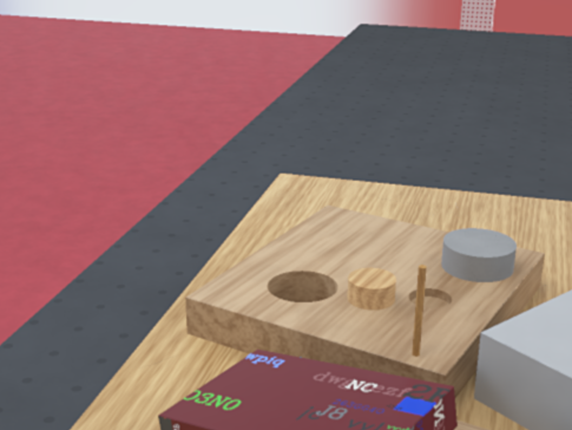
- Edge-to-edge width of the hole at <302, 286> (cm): 4.5 centimetres
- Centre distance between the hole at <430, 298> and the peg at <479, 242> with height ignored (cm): 5.9 centimetres
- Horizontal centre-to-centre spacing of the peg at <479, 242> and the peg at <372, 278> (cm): 8.8 centimetres
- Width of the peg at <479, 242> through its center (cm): 4.7 centimetres
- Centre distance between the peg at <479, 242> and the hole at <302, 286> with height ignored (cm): 12.0 centimetres
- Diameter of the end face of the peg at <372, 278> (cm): 2.9 centimetres
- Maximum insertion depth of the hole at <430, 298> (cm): 0.6 centimetres
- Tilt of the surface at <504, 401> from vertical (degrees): 0 deg
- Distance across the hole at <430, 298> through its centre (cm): 2.7 centimetres
